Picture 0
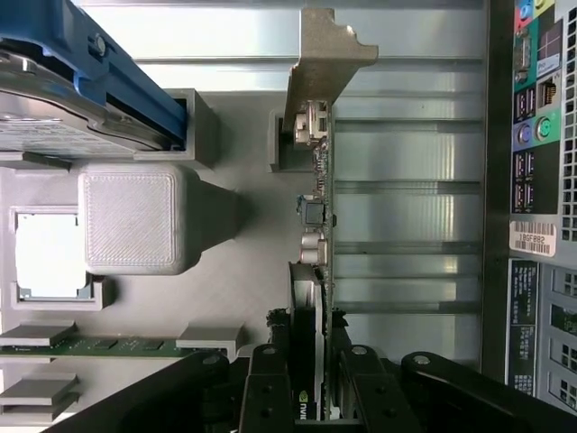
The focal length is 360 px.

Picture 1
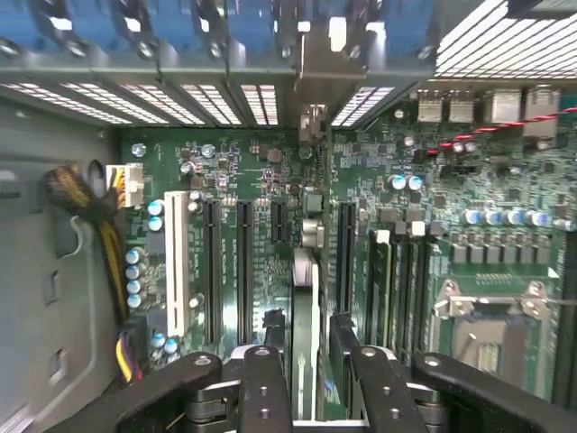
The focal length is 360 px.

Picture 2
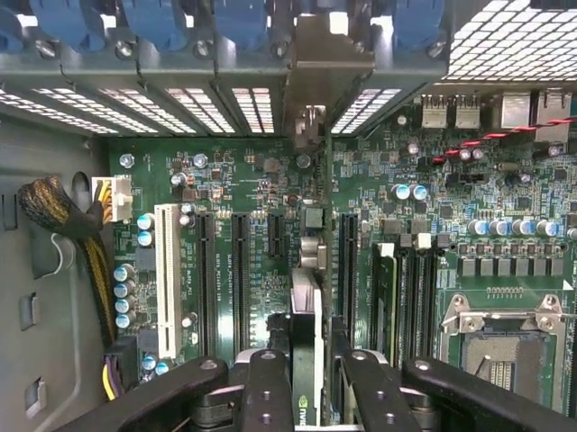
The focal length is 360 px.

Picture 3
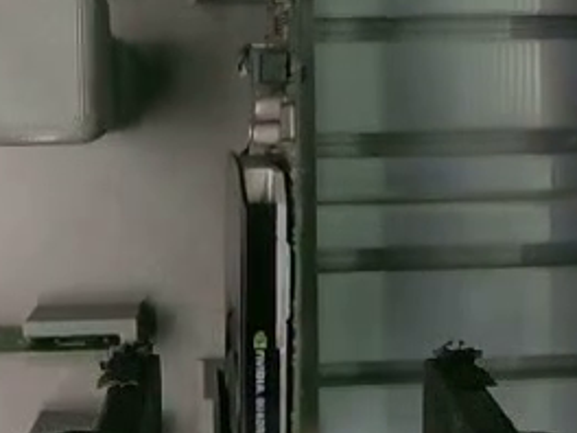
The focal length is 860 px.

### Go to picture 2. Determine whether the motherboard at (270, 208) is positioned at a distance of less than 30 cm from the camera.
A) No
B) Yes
B

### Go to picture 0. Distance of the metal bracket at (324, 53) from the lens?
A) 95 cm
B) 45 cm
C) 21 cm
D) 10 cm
D

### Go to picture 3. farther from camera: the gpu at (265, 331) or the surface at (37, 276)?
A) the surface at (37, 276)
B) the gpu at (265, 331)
A

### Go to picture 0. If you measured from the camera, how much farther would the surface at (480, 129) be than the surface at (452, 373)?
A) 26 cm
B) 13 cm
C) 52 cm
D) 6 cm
B

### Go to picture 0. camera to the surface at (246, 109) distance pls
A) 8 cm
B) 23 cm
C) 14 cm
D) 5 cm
B

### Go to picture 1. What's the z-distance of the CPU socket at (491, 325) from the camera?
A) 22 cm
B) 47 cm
A

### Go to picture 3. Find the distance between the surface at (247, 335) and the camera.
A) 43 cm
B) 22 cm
B

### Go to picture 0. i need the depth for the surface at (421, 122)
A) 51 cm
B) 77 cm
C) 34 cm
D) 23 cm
D

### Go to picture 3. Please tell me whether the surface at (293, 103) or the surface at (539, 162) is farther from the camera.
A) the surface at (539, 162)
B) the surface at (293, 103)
A

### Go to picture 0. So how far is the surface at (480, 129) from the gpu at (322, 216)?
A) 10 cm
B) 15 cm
B

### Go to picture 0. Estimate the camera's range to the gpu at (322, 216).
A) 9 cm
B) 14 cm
B

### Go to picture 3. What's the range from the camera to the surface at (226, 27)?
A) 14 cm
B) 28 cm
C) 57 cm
B

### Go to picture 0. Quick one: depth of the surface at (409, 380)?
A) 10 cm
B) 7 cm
A

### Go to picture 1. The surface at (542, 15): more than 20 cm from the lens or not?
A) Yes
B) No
B

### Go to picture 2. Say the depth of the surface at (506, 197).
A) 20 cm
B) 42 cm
A

